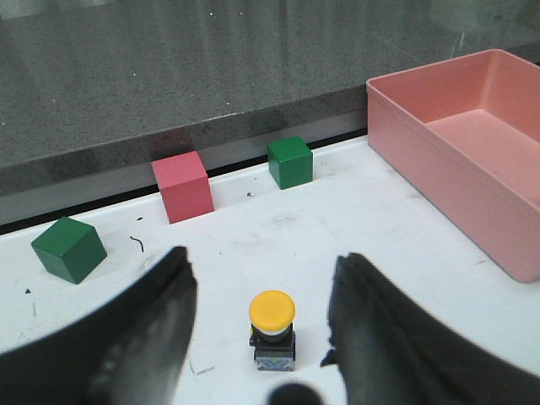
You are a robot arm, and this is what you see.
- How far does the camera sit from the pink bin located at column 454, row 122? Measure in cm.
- approximately 66.6 cm
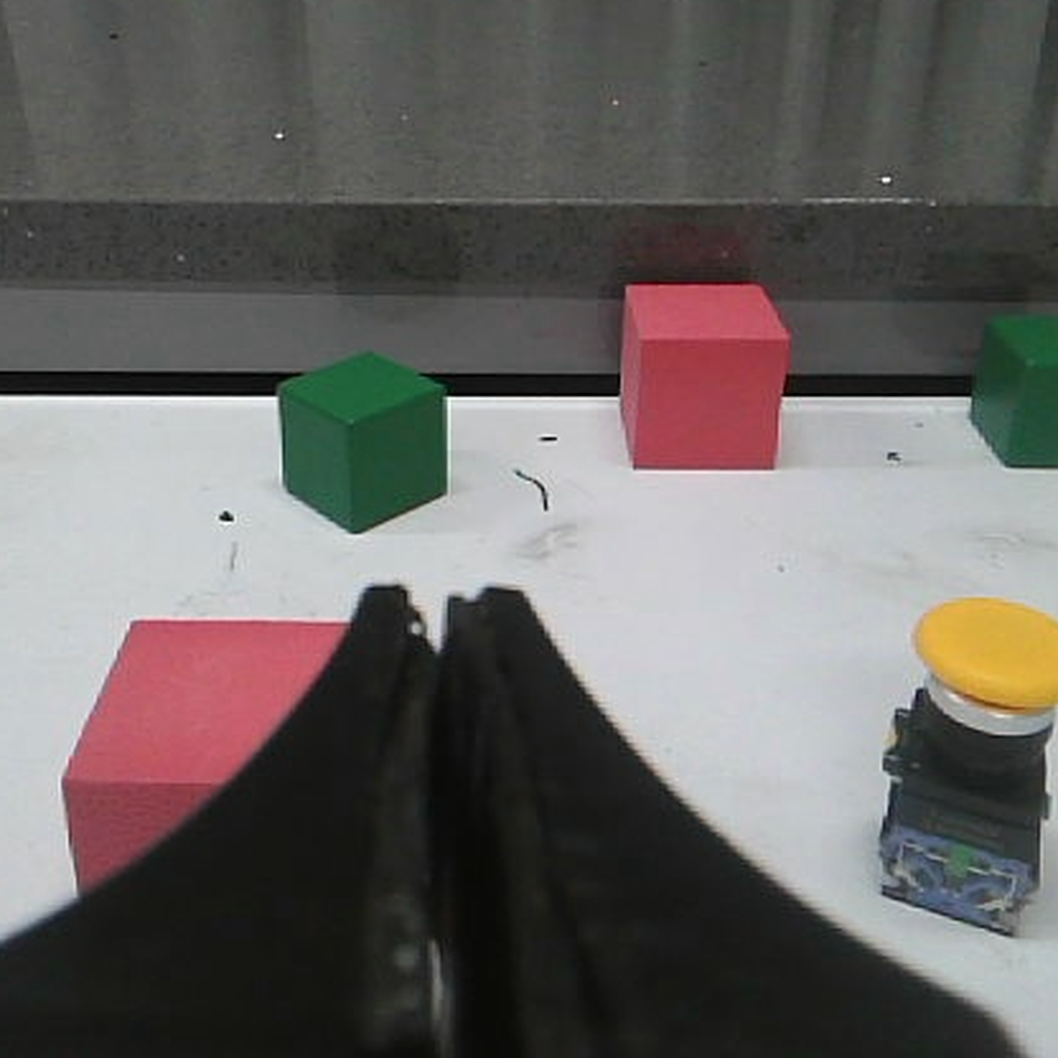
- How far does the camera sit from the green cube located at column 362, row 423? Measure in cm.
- approximately 46.1 cm
